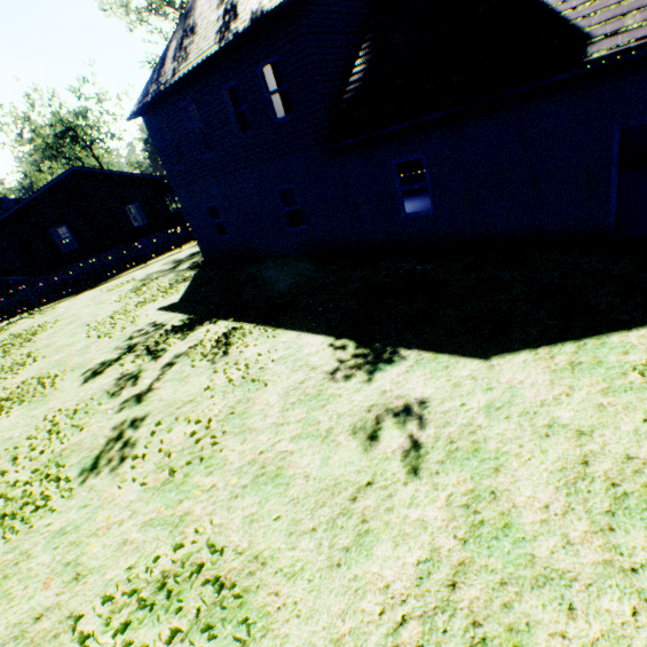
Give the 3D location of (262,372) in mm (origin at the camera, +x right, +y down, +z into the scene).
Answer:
(-1129, 921, 6931)

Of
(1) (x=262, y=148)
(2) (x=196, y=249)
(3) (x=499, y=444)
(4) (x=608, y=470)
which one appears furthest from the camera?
(2) (x=196, y=249)

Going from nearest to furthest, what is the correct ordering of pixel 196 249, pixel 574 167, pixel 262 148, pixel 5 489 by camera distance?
1. pixel 5 489
2. pixel 574 167
3. pixel 262 148
4. pixel 196 249

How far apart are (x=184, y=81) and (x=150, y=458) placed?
13.2 meters

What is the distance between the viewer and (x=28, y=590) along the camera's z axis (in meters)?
4.17

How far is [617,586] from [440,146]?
8.96 metres

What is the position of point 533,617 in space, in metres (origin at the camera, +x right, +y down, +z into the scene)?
(1.52, 2.13, 2.63)

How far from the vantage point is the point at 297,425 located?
17.4 feet

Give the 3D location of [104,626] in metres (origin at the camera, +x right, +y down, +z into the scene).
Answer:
(-2.05, 2.84, 3.54)

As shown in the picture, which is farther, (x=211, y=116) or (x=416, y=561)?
(x=211, y=116)

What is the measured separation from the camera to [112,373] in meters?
8.98

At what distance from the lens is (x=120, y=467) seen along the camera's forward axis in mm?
5629

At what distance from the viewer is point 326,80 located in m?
10.5

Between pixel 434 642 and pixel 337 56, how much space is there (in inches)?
512

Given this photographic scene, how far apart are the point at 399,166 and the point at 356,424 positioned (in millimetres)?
18712

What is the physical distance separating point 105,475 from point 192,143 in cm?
1368

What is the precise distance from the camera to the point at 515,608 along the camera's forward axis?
271 cm

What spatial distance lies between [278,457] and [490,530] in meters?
2.61

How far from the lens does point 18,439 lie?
24.3 ft

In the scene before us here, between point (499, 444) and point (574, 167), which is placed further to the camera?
point (574, 167)

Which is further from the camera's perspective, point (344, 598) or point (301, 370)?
point (301, 370)

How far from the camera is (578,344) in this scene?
505 cm

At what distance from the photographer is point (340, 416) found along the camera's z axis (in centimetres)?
519
